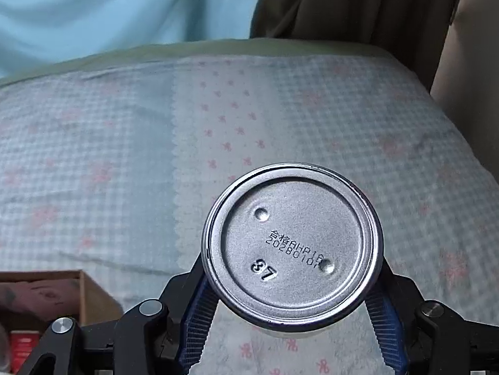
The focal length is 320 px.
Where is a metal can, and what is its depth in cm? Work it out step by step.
Pixel: (291, 238)
Opposite edges: (202, 247), (382, 247)
Span in the image = 382 − 202 = 180 px
True span ≈ 5.4 cm
Depth = focal length × true span / span in the image = 320 × 5.4 / 180 = 9.6 cm
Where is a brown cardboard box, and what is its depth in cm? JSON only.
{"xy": [95, 307], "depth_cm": 20.1}
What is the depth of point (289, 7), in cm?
63.4
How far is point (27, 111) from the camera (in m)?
0.419
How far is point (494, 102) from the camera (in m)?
0.562
